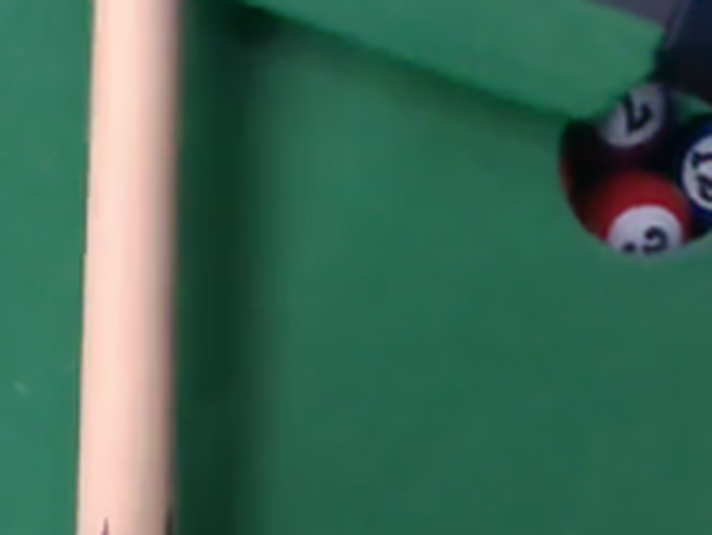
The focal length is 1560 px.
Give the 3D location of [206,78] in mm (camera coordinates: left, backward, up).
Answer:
(26, -277, 34)

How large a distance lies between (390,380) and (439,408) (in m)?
0.011

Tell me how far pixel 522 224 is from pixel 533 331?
0.020 metres

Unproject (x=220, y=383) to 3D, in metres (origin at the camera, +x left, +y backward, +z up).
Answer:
(0.024, -0.283, -0.021)

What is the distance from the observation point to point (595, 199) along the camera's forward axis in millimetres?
320

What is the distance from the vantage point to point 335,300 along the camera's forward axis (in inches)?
11.25

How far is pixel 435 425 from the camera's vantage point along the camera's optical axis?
292 millimetres

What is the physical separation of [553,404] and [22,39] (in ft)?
0.385

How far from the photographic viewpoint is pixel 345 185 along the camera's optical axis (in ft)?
0.932

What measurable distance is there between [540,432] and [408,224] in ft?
0.152

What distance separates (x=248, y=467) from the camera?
0.285 meters

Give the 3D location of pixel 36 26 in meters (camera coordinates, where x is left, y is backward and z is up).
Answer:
(0.056, -0.270, 0.042)

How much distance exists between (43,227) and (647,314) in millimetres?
112

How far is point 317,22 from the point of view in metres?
0.264

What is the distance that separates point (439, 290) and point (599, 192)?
1.90 inches

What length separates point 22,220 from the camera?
27.3 cm

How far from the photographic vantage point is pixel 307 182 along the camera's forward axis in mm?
283

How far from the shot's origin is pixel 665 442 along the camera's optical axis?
0.300 m
